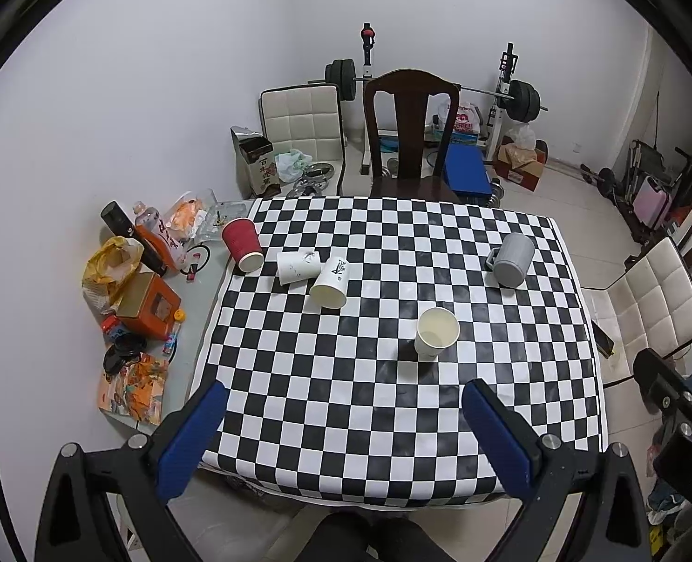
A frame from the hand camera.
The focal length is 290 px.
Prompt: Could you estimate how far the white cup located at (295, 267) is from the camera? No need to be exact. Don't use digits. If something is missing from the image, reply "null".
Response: six hundred three millimetres

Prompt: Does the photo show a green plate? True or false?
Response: false

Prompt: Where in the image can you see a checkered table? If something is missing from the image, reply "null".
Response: (341, 424)

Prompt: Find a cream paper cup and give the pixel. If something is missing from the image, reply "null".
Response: (436, 339)

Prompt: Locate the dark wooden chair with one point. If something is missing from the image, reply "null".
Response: (410, 135)

